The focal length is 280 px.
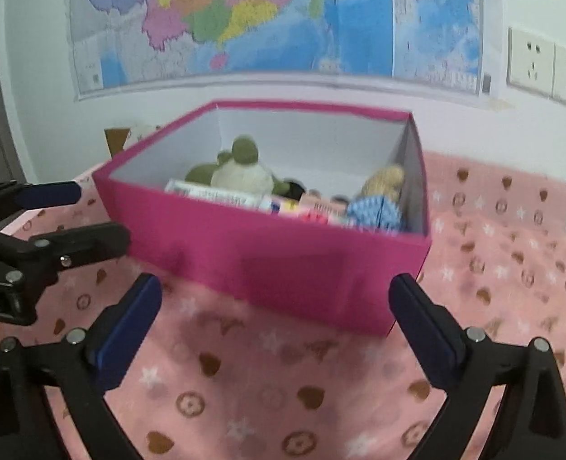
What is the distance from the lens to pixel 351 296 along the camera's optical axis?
6.76 inches

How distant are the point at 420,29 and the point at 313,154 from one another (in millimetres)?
237

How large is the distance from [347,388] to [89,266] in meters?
0.281

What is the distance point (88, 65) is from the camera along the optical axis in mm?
466

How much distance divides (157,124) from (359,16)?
42.5 cm

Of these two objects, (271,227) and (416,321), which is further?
(271,227)

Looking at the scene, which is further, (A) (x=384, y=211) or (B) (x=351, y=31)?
(B) (x=351, y=31)

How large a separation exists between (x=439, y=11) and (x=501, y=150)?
8.42 inches

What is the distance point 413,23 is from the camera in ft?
0.848

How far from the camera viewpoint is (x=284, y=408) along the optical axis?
0.474 feet

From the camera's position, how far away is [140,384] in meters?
0.154

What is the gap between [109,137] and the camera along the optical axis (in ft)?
1.796

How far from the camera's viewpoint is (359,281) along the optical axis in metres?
0.162

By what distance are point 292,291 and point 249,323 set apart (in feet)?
0.143

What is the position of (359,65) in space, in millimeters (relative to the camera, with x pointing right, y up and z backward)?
(107, 220, -324)

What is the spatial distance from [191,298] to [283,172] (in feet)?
0.763

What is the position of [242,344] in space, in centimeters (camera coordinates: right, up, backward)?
(-2.8, -8.1, -18.5)

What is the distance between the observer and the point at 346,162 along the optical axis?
37.0 centimetres

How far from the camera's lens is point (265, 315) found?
20.5 centimetres

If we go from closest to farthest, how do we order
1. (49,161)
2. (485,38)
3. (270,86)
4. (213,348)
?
(213,348), (485,38), (270,86), (49,161)

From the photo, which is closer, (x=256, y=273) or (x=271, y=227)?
(x=271, y=227)

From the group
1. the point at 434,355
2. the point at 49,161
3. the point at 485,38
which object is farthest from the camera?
the point at 49,161

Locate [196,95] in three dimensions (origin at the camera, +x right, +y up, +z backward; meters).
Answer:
(-0.152, 0.233, -0.431)
